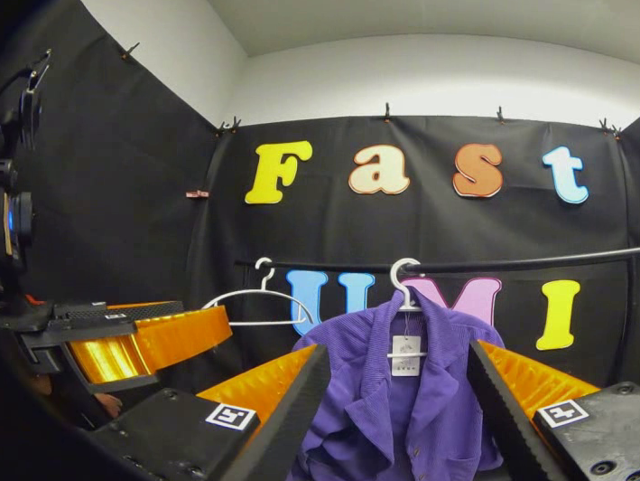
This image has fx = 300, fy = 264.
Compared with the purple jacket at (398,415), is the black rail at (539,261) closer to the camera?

Yes

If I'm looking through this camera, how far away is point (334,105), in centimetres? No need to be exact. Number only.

145

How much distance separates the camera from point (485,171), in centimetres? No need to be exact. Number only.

90

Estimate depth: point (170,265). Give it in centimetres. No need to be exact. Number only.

103

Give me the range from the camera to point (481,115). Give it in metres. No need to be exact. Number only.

0.97

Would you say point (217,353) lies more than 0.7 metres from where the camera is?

Yes

